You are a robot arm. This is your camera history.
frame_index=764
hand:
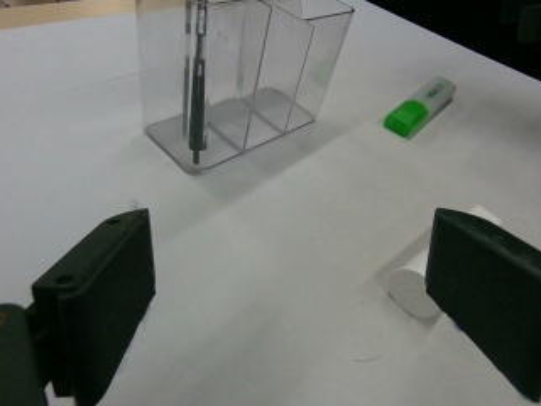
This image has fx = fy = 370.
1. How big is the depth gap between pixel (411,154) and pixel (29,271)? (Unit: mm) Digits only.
129
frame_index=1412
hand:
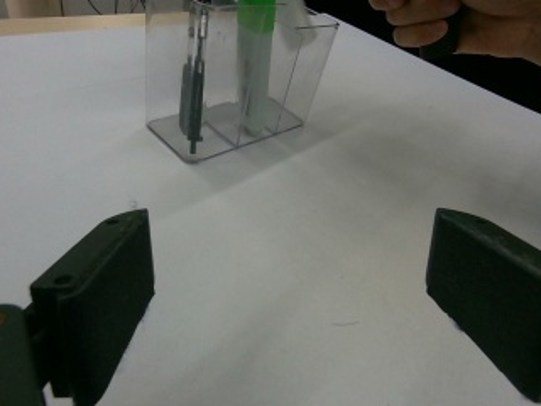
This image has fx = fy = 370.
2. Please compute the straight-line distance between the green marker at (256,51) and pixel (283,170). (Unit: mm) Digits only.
84
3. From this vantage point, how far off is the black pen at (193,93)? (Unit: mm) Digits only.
219
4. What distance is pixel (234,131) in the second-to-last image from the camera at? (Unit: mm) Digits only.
226
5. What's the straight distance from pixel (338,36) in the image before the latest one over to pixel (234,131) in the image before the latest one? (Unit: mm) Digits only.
96
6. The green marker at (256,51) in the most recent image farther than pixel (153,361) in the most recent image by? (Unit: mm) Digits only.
75
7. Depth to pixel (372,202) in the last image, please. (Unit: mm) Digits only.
264
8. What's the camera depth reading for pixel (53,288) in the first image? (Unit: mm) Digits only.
62
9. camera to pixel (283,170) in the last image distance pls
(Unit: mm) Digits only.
269
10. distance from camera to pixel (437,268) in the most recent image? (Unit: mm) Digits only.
98
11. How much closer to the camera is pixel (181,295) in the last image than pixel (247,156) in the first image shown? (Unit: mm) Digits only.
78
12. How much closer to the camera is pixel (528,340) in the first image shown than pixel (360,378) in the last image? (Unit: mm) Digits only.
94
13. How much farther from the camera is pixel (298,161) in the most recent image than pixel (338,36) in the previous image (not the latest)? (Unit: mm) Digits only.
38
